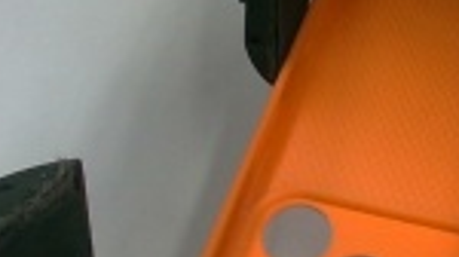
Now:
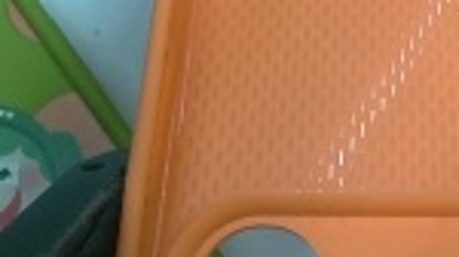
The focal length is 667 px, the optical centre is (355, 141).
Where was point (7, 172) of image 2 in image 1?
out of view
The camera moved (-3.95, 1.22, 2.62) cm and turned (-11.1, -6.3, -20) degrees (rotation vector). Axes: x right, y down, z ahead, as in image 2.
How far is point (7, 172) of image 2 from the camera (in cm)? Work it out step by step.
Same point in image 1: out of view, so can't triangulate
Depth by eye: about 16.0 cm
